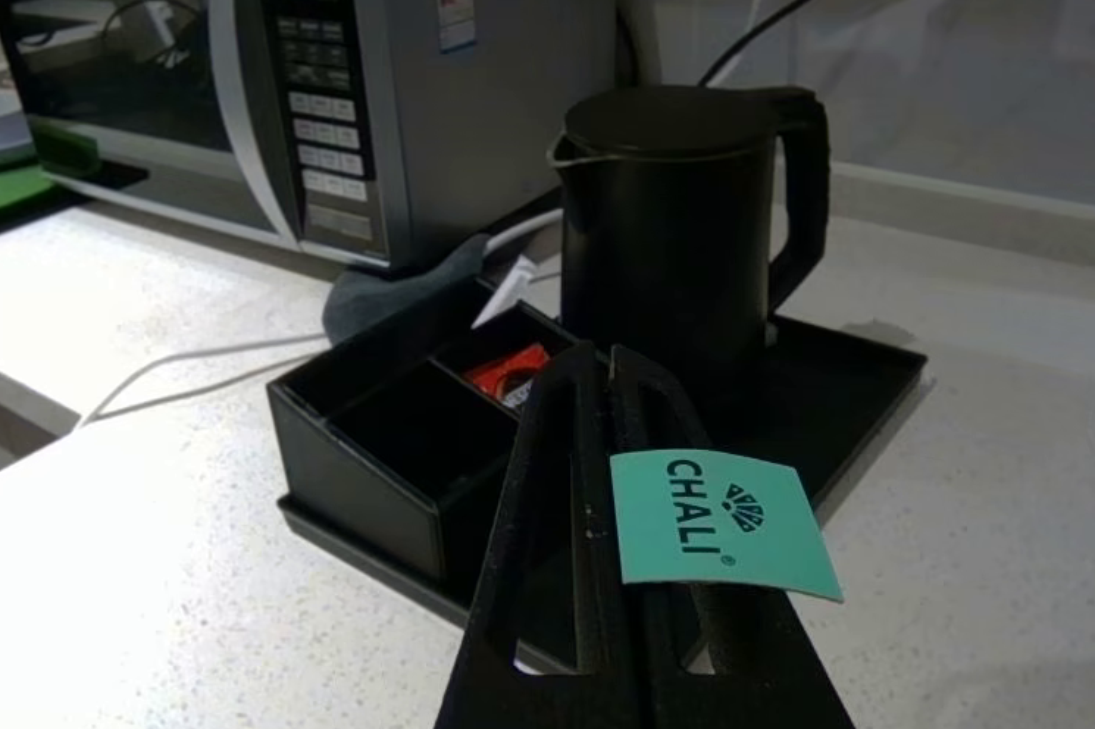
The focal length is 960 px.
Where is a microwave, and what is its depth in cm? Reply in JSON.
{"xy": [307, 60], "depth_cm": 65.5}
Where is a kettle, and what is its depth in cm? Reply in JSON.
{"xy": [673, 291], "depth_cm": 52.2}
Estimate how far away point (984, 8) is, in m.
0.72
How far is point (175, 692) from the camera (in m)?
0.44
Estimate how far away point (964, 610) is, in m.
0.46
